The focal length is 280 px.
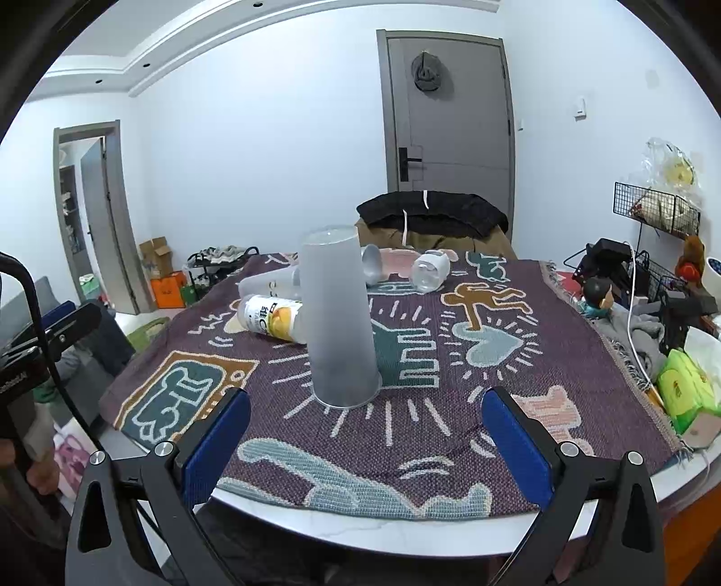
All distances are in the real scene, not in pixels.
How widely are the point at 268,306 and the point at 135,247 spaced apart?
274.4cm

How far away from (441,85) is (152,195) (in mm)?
2631

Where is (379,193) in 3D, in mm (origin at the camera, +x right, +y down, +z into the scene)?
(98, -789, 1760)

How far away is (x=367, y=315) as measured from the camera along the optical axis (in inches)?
11.02

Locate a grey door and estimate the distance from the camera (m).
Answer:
(451, 113), 1.417 m

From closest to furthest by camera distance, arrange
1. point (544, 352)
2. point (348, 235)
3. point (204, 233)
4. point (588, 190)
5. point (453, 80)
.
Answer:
point (348, 235) → point (544, 352) → point (588, 190) → point (453, 80) → point (204, 233)

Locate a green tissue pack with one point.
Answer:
[685,390]

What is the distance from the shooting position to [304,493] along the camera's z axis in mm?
202

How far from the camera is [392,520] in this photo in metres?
0.181

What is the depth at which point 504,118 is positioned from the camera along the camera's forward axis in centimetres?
135.9

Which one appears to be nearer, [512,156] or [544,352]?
[544,352]

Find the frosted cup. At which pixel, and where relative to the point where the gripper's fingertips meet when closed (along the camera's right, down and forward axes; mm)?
(339, 322), offset (-25, -24, 132)

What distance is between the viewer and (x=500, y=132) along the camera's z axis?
1.415m

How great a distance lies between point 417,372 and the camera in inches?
13.39

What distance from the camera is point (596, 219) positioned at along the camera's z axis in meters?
0.762

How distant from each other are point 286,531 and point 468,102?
2.087 meters

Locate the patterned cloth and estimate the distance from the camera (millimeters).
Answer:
(473, 361), 347 millimeters

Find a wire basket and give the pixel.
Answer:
[656, 208]

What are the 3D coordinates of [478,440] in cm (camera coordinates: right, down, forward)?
(11.3, 12.9, 23.9)

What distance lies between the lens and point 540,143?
1.101m

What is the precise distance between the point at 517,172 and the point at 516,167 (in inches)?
1.56

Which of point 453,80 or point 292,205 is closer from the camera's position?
point 453,80

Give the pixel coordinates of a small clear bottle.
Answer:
(431, 269)
